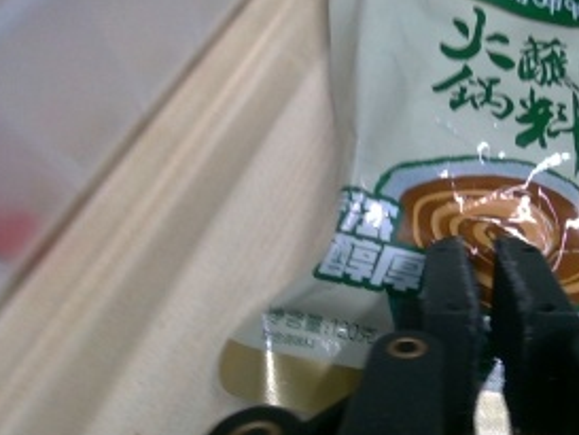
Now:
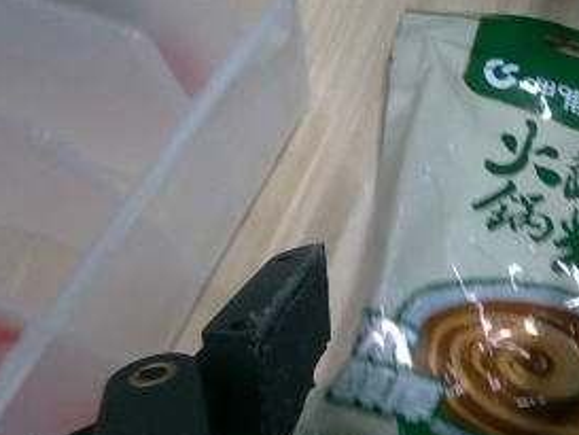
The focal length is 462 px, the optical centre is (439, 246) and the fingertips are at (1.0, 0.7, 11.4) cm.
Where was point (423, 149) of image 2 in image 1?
[377, 33]
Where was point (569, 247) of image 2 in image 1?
[530, 123]
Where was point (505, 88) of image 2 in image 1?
out of view
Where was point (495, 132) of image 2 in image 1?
[447, 17]
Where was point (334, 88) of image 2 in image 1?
out of view
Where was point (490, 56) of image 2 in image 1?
out of view
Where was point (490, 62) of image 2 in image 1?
out of view
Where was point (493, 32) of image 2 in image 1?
out of view
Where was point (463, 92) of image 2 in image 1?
out of view
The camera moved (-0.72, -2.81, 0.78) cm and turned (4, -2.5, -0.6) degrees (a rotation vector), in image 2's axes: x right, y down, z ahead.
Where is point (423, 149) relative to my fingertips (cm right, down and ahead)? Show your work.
Same point in image 1: (377, 33)
Lens distortion: small
Corrected for the turn = (377, 33) rotated by (-4, 2.5, 0.6) degrees = (401, 71)
Disparity in y = 71 - 149 = -78 px
Pixels from centre = 71 - 246 = -175 px
Depth = (focal length · move down - pixels from centre · move ahead) / disparity = (462 · (-2.81) - (-175) · 0.78) / (-78) = (-1298.22 - (-136.5)) / (-78) = -1161.72 / (-78) = 14.9 cm
Right of the camera = (x - centre x) · depth / focal length = (423 - 439) · 14.9 / 462 = -0.5 cm
Down from the camera = (y - centre y) · depth / focal length = (149 - 246) · 14.9 / 462 = -3.1 cm
From the fingertips = (right, down, depth) - fingertips = (-0.5, -3.1, 14.9) - (1.0, 0.7, 11.4) = (-1.5, -3.8, 3.5) cm
Would the fingertips close on that exact spot? no
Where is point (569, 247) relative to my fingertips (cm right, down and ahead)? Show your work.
Same point in image 1: (530, 123)
Lens distortion: small
Corrected for the turn = (530, 123) rotated by (-4, 2.5, 0.6) degrees = (551, 157)
Disparity in y = 157 - 247 = -90 px
Pixels from centre = 157 - 246 = -89 px
Depth = (focal length · move down - pixels from centre · move ahead) / disparity = (462 · (-2.81) - (-89) · 0.78) / (-90) = (-1298.22 - (-69.42)) / (-90) = -1228.8 / (-90) = 13.7 cm
Right of the camera = (x - centre x) · depth / focal length = (569 - 439) · 13.7 / 462 = 3.9 cm
Down from the camera = (y - centre y) · depth / focal length = (247 - 246) · 13.7 / 462 = 0.0 cm
From the fingertips = (right, down, depth) - fingertips = (3.9, 0.0, 13.7) - (1.0, 0.7, 11.4) = (2.9, -0.7, 2.3) cm
Would the fingertips close on that exact spot? no
